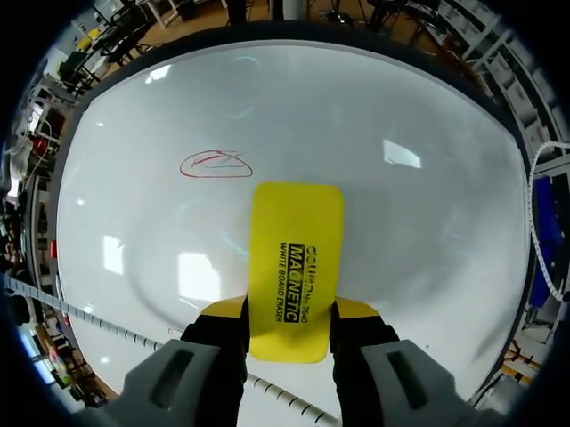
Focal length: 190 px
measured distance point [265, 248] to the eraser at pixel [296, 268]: 0.017 metres
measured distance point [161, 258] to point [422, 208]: 0.211 metres
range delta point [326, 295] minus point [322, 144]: -0.039 metres
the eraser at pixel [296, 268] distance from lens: 0.087 metres
